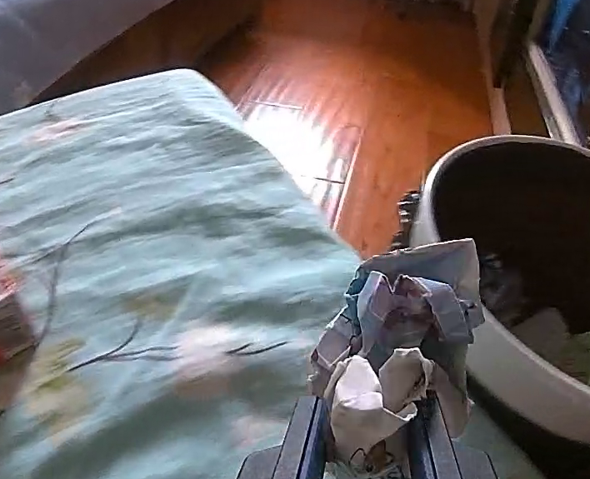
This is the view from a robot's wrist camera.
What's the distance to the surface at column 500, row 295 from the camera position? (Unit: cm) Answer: 28.2
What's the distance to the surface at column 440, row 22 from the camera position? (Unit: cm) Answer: 203.7
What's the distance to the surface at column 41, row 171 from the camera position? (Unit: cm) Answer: 30.0
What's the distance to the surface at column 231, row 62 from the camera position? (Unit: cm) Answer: 155.5
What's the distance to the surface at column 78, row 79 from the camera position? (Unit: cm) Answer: 82.8
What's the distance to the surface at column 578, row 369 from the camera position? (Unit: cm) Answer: 27.7
